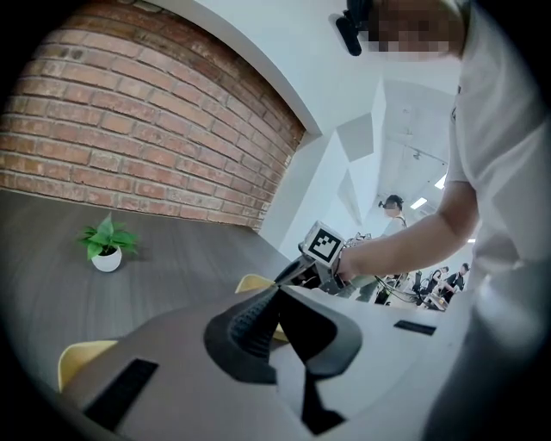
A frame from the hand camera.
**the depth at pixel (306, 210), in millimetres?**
740 mm.

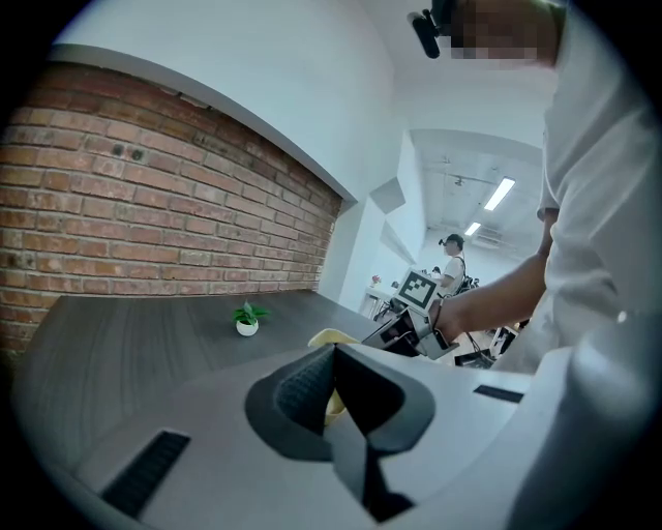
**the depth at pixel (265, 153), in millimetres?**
556 mm.

